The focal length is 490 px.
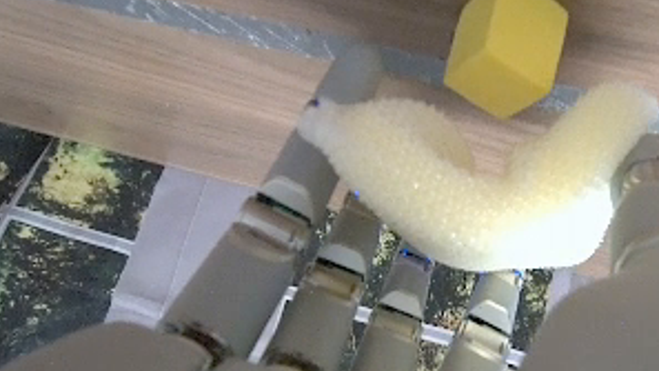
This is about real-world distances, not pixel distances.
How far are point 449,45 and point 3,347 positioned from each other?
505 millimetres

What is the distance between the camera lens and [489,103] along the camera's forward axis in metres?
0.155

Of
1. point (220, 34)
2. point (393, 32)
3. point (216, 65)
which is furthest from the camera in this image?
point (216, 65)

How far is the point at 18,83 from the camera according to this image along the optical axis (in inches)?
17.11

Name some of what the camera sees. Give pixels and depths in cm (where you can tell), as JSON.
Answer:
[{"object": "pale yellow sponge", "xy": [482, 181]}, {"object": "small yellow cube", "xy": [507, 41], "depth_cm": 13.8}]

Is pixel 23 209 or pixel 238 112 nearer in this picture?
pixel 238 112

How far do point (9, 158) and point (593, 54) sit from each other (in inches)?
24.84

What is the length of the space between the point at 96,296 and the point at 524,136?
0.432 m

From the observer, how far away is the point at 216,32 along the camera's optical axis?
24.2 centimetres

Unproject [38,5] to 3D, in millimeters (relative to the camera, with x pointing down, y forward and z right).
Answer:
(-75, 290, -132)

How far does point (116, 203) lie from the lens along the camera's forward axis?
53.8cm

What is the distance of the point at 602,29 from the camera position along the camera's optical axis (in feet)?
0.473

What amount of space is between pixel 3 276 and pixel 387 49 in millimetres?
479

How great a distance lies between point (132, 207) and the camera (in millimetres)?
532

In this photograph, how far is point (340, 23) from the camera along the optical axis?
198 mm

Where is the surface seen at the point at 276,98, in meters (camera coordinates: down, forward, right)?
(-0.041, 0.286, -0.025)

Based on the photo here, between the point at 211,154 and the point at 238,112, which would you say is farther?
the point at 211,154

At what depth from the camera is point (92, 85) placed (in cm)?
37.8
